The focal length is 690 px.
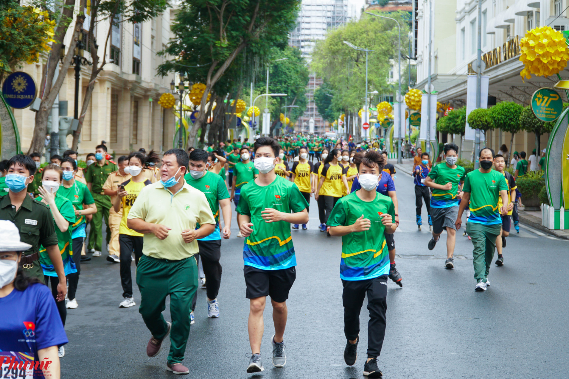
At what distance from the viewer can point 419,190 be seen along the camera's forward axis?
49.2ft

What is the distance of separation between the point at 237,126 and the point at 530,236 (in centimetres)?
3841

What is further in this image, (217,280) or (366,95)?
(366,95)

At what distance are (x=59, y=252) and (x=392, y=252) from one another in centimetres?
484

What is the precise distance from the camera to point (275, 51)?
4103 centimetres

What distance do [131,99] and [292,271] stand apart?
32839 millimetres

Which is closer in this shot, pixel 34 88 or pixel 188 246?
pixel 188 246

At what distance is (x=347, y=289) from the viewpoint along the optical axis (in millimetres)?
5348

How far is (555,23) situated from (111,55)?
61.3ft

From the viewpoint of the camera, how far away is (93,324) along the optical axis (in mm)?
6775

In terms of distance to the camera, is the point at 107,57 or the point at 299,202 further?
the point at 107,57

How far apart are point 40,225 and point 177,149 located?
3.82 feet

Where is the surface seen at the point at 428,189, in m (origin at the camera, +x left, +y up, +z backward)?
(-3.09, 0.00, -14.82)

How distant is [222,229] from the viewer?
16.0 metres

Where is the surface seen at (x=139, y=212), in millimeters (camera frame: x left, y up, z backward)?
(1085, -170, -5160)

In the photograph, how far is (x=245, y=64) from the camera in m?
30.6

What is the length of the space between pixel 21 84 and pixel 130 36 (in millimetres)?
21781

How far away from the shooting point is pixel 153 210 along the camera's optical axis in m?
5.13

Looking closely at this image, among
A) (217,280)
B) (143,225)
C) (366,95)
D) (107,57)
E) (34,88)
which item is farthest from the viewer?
(366,95)

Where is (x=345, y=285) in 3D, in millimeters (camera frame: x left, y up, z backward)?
(-475, -751, -5387)

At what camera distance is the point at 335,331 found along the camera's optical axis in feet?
21.6

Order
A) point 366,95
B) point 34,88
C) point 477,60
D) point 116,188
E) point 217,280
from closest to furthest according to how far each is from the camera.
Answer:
point 217,280 → point 116,188 → point 34,88 → point 477,60 → point 366,95

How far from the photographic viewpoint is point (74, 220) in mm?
6626
